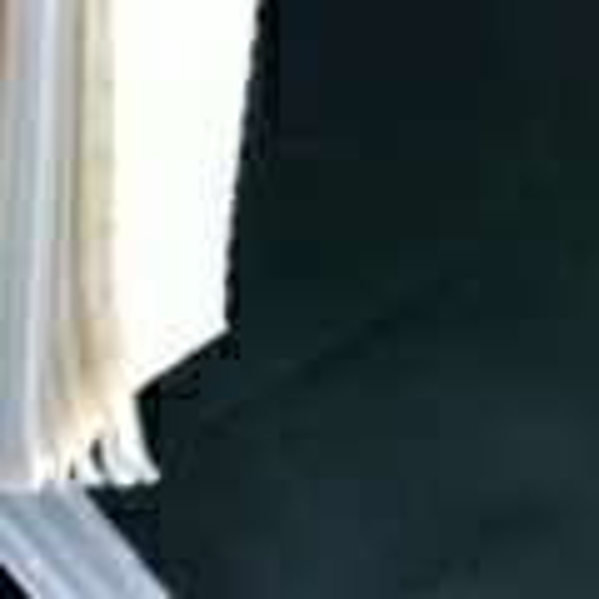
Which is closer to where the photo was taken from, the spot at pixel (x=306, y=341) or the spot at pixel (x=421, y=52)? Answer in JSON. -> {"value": "spot at pixel (x=421, y=52)"}
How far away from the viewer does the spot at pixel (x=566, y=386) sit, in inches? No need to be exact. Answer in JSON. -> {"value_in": 20}
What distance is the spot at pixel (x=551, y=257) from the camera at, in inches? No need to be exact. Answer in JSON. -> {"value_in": 18}
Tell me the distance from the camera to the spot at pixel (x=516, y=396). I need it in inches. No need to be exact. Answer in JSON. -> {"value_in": 20}
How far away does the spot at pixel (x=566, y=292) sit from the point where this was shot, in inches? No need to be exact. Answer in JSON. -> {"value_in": 19}
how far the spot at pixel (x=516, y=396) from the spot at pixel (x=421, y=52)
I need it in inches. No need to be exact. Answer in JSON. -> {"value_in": 9}
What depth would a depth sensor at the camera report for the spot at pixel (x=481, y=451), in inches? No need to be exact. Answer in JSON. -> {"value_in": 21}
